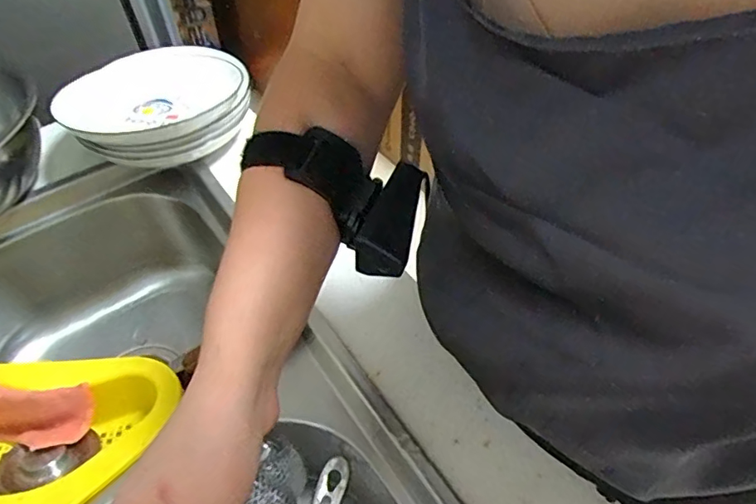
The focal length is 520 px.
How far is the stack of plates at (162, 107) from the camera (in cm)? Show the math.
Edge pixels: (59, 123), (247, 70)
Physical size ≈ 22.5 cm
Apparent size = √((247 − 59)² + (123 − 70)²) = 195 px
Depth = focal length × physical size / apparent size = 520 × 22.5 / 195 = 60.0 cm
